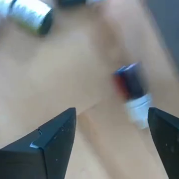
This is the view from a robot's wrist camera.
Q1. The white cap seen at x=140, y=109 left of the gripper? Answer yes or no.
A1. No

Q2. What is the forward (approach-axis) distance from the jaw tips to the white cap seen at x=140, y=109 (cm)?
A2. About 1.4 centimeters

